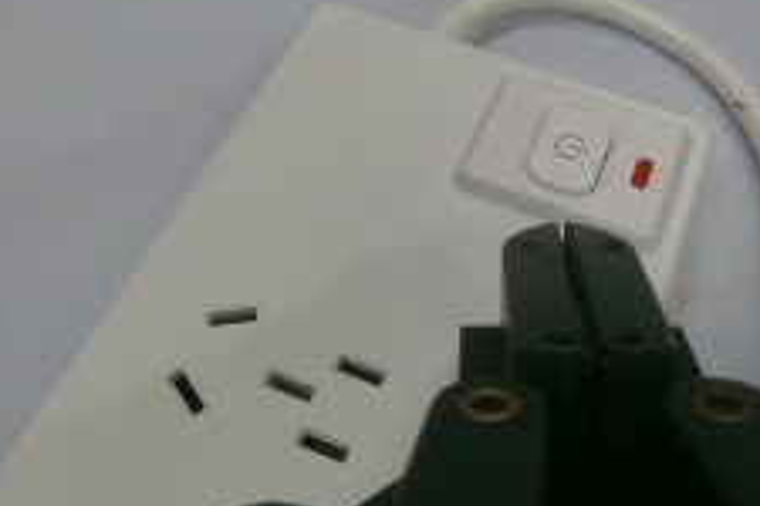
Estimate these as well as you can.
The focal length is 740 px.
Question: 1 inch of clearance, enough for the power switch at (572, 139)?
Answer: yes

Question: Tell me the distance from the viewpoint to the white power strip at (265, 362). Roughly is fine.
Answer: 5 inches

